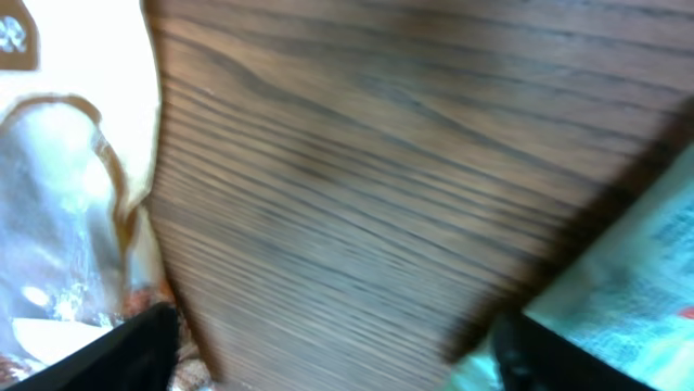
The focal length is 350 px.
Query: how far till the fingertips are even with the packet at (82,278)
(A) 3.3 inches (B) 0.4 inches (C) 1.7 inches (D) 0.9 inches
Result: (C)
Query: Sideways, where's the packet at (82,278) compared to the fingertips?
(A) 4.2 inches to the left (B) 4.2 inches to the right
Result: (A)
